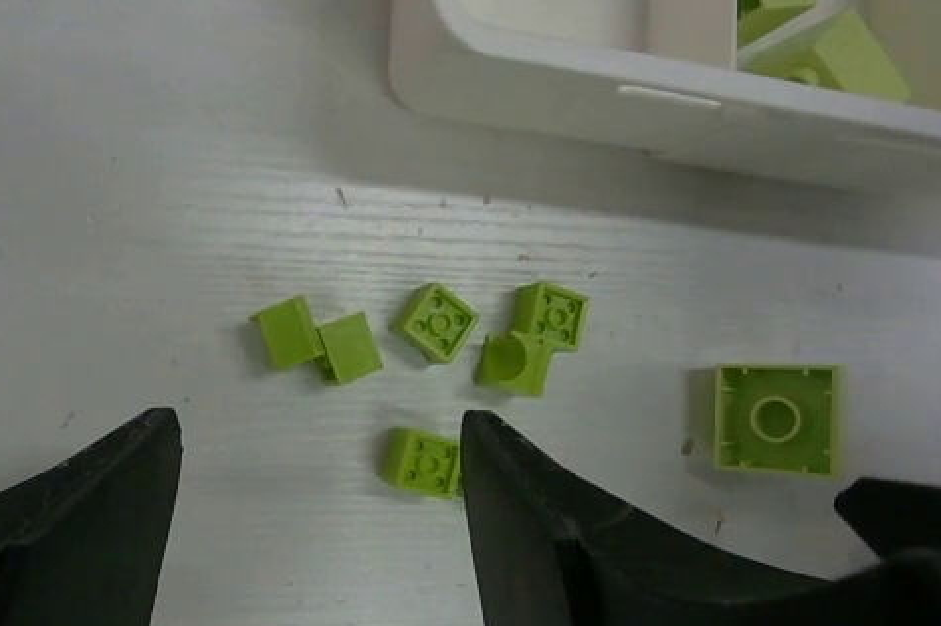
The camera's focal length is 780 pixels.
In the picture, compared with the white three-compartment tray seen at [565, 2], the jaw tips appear lower.
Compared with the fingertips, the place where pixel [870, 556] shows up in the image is lower.
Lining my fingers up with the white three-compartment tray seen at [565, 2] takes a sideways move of 7 centimeters to the right.
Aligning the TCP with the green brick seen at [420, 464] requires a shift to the right.
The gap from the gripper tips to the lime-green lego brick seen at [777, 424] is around 14 centimeters.
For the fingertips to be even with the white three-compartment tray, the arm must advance 14 centimeters.
